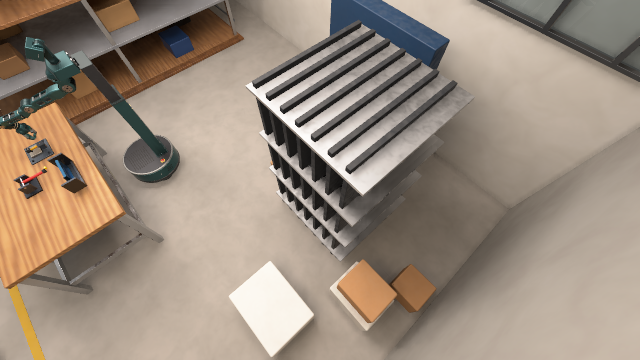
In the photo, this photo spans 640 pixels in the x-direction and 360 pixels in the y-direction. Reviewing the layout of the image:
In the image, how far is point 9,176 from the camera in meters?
2.35

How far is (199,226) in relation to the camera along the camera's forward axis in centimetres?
297.8

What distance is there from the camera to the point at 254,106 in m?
3.79

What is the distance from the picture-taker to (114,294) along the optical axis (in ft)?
8.69

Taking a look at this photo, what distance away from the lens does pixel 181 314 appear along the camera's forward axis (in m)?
2.58

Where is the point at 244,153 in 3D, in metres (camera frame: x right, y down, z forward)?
(-0.922, -0.323, 3.424)

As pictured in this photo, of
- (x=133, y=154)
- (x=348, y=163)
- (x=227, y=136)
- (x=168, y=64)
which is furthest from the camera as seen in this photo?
(x=168, y=64)

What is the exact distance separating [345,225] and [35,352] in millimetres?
2890

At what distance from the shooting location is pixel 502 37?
2158 millimetres

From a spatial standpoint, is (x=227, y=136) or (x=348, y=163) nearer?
(x=348, y=163)

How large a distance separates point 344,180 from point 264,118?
2.539 feet

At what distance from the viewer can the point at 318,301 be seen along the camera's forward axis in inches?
104.12

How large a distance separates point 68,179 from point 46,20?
2.83 metres

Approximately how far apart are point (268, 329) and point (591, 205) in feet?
7.48

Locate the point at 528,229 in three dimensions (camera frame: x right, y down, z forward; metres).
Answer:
(1.522, 0.361, 2.048)

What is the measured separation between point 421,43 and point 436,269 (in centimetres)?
207.7

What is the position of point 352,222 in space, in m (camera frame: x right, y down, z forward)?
(0.202, 0.265, 1.746)

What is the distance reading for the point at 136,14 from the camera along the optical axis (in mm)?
3516

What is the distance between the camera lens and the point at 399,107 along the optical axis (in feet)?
5.27

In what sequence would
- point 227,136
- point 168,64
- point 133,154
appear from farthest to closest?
point 168,64 > point 227,136 > point 133,154

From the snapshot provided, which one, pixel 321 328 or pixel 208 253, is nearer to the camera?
pixel 321 328

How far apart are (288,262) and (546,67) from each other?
268.5cm
